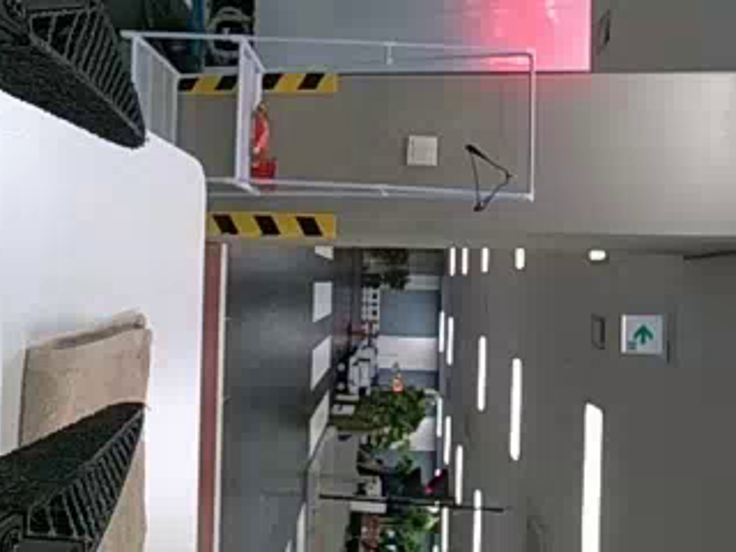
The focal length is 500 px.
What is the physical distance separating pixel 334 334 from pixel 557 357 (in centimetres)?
535.6

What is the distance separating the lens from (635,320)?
300.9 centimetres

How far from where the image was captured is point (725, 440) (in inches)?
99.63

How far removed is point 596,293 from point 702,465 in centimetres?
165.2

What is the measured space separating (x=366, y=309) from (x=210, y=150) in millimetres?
10152

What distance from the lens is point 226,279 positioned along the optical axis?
319.6 centimetres

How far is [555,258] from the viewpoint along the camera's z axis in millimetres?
5170

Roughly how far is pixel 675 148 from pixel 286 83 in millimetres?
1651

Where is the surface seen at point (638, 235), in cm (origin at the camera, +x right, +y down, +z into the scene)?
(112.6, -16.9, 212.8)

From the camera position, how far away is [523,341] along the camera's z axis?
20.913 ft

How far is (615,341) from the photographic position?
374.5 cm

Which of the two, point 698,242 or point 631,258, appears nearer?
point 698,242

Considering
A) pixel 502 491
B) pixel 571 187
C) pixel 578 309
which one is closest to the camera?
pixel 571 187

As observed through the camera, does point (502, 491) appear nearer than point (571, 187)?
No

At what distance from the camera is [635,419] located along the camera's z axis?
11.226 feet

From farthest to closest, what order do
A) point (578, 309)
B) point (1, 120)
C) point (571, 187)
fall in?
point (578, 309) > point (571, 187) > point (1, 120)

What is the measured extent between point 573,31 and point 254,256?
2604 mm

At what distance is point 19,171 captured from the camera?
0.327 metres

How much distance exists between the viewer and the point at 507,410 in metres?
7.210

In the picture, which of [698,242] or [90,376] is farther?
[698,242]

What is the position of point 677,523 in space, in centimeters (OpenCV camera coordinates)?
(176.9, 141.9, 292.8)

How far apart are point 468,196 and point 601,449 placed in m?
2.904

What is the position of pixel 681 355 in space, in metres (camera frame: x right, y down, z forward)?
(1.787, 0.453, 2.917)
